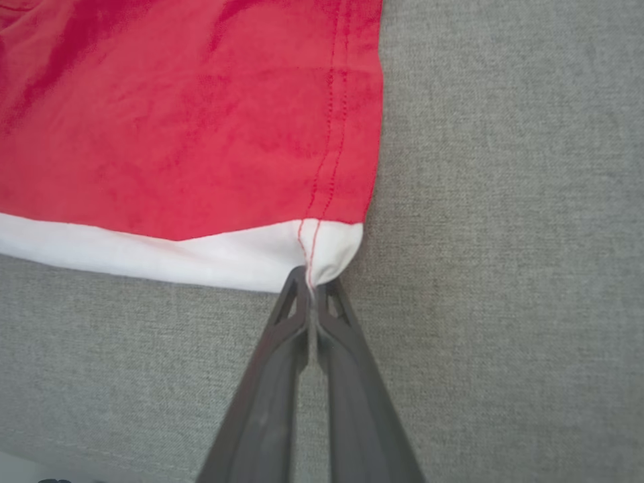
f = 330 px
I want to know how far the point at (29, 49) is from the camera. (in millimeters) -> 152 mm.
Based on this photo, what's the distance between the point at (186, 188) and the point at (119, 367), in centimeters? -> Just about 8 cm.
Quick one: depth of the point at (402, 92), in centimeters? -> Approximately 12 cm.
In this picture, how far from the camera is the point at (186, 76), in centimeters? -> Roughly 14 cm.
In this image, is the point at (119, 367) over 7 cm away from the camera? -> yes
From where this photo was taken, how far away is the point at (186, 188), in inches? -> The camera is 5 in from the point at (186, 188).
